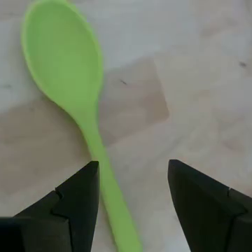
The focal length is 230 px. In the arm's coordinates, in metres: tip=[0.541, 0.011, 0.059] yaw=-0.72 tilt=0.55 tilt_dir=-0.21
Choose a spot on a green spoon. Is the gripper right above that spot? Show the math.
Green spoon: at (75, 98)
Spot straight below the gripper: (98, 153)
Gap right in the image: about -0.015 m
Gap up in the image: about 0.034 m
Image right, in the arm's axes = (cos(yaw), sin(yaw)) = (cos(-0.72), sin(-0.72)) = (0.752, -0.659)
Image up, in the arm's axes = (-sin(yaw), cos(yaw)) = (0.659, 0.752)
Move = gap right * image right + gap up * image up = -0.015 * (0.752, -0.659) + 0.034 * (0.659, 0.752) = (0.011, 0.035) m
Target = tip + move = (0.541, 0.011) + (0.011, 0.035) = (0.552, 0.046) m
Distance to move = sqrt(0.011^2 + 0.035^2) = 0.037 m
Lined up (within 0.02 m)? 0.037 >= 0.02, so no
